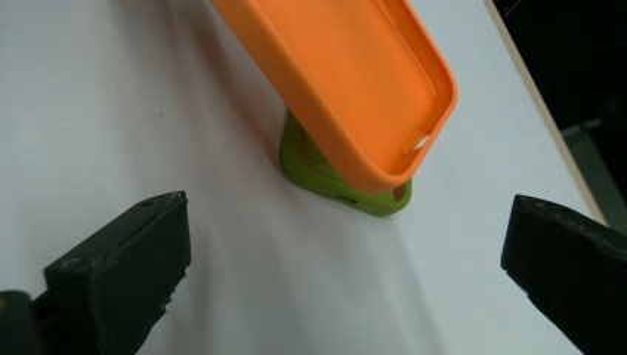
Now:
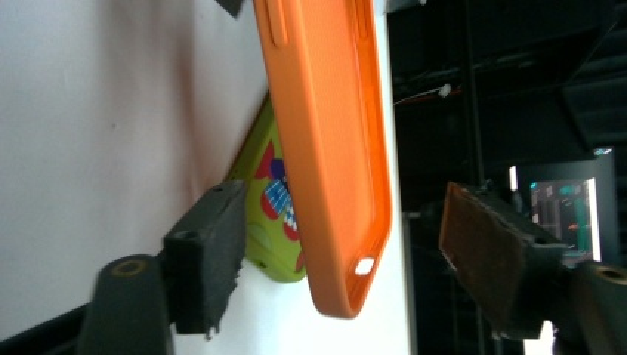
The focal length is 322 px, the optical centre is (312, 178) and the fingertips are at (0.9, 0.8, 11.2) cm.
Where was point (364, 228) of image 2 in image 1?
[422, 110]
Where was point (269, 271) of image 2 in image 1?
[362, 206]
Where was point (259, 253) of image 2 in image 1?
[341, 189]
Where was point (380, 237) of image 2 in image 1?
[443, 108]
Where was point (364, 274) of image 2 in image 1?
[419, 147]
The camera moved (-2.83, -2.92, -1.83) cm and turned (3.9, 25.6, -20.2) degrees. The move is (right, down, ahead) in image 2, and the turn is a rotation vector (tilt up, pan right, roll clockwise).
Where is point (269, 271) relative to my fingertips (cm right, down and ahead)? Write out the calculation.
In image 1: (362, 206)
Lens distortion: small
Without the rotation = (362, 206) rotated by (-3.9, -25.6, 20.2) degrees = (200, 220)
Shift in x = 200 - 269 = -69 px
Pixels from centre = 200 - 312 = -112 px
Depth = (focal length * move right - pixels from centre * move ahead) / shift = (322 * (-2.83) - (-112) * (-1.83)) / (-69) = (-911.26 - 204.96) / (-69) = -1116.22 / (-69) = 16.2 cm
Right of the camera = (x - centre x) * depth / focal length = (269 - 312) * 16.2 / 322 = -2.2 cm
Down from the camera = (y - centre y) * depth / focal length = (271 - 178) * 16.2 / 322 = 4.7 cm
From the fingertips = (right, down, depth) - fingertips = (-2.2, 4.7, 16.2) - (0.9, 0.8, 11.2) = (-3.1, 3.9, 5.0) cm
Between the fingers? no
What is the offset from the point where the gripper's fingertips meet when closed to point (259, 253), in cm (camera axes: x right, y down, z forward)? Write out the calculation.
In image 1: (341, 189)
Lens distortion: small
Without the rotation = (341, 189) rotated by (-3.9, -25.6, 20.2) degrees = (184, 196)
Shift in x = 184 - 259 = -75 px
Pixels from centre = 184 - 312 = -128 px
Depth = (focal length * move right - pixels from centre * move ahead) / shift = (322 * (-2.83) - (-128) * (-1.83)) / (-75) = (-911.26 - 234.24) / (-75) = -1145.5 / (-75) = 15.3 cm
Right of the camera = (x - centre x) * depth / focal length = (259 - 312) * 15.3 / 322 = -2.5 cm
Down from the camera = (y - centre y) * depth / focal length = (253 - 178) * 15.3 / 322 = 3.6 cm
From the fingertips = (right, down, depth) - fingertips = (-2.5, 3.6, 15.3) - (0.9, 0.8, 11.2) = (-3.4, 2.8, 4.1) cm
Between the fingers? no
